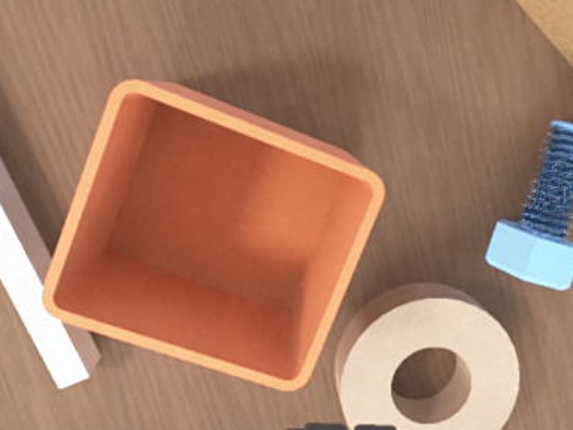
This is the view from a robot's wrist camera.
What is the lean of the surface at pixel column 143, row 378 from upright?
90°.
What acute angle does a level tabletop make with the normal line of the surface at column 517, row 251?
30°.
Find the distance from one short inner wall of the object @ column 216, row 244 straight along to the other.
72 mm.
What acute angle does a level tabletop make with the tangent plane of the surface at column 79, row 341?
89°.
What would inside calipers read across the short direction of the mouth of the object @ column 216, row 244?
63 mm.
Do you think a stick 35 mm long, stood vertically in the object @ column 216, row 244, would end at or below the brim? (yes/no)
Yes.
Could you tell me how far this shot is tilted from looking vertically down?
12°.
